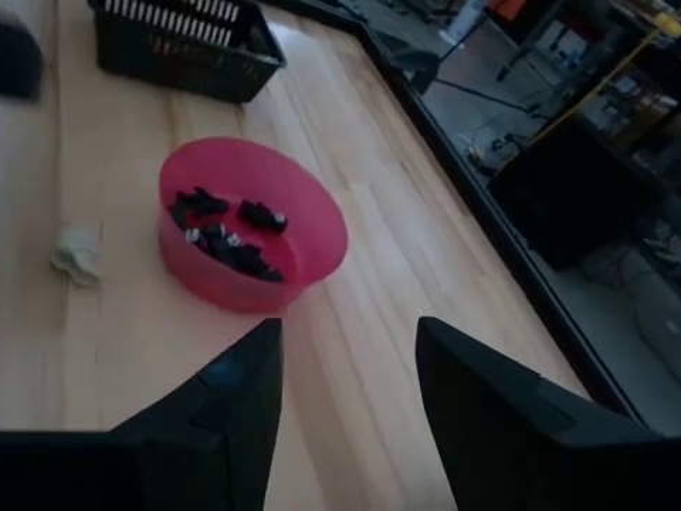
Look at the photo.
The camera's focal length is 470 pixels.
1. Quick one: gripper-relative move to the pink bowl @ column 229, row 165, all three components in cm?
Move the gripper 6.2cm left, 0.3cm up and 22.0cm forward.
